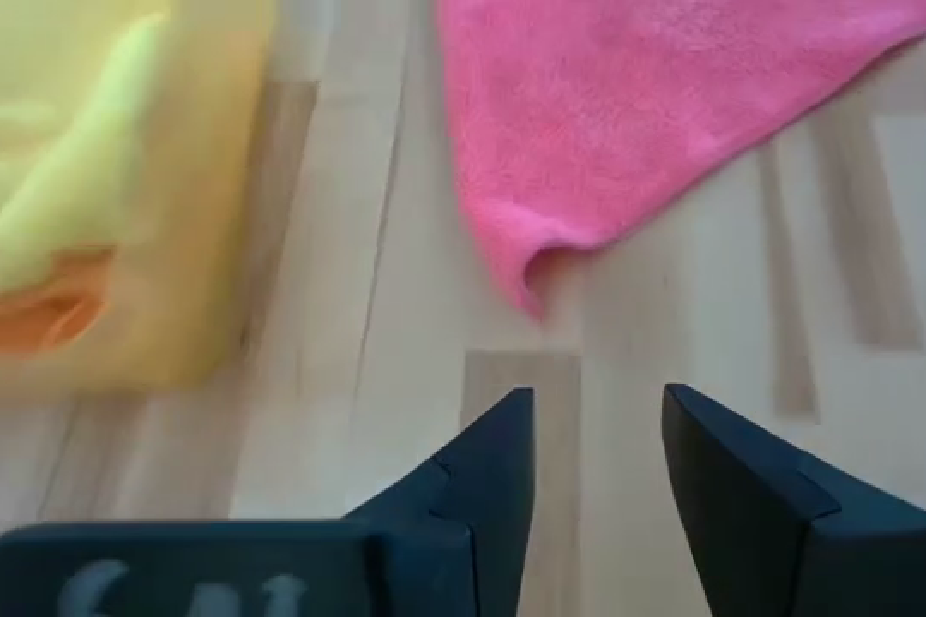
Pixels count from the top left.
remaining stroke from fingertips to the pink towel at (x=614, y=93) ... 19 cm
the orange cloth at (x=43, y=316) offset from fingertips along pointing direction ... 7 cm
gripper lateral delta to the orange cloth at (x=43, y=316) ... 17 cm to the left
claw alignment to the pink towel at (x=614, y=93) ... 2 cm to the right / 6 cm up
